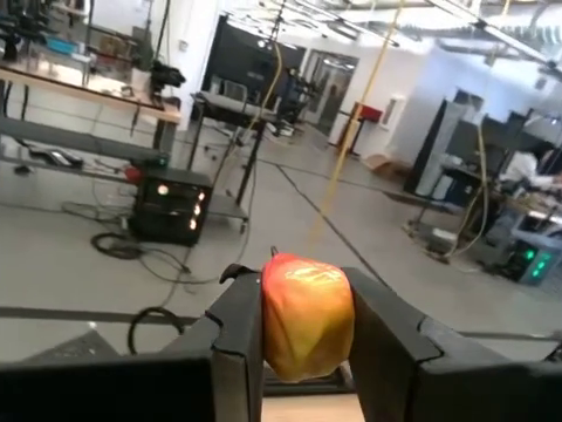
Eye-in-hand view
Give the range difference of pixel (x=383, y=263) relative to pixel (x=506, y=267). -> -0.85 meters
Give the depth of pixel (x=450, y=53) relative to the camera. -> 5.31 meters
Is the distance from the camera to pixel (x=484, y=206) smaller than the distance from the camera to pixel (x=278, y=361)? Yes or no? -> no
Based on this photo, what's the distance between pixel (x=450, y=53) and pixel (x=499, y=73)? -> 0.70 meters
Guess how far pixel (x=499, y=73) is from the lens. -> 5.04 meters
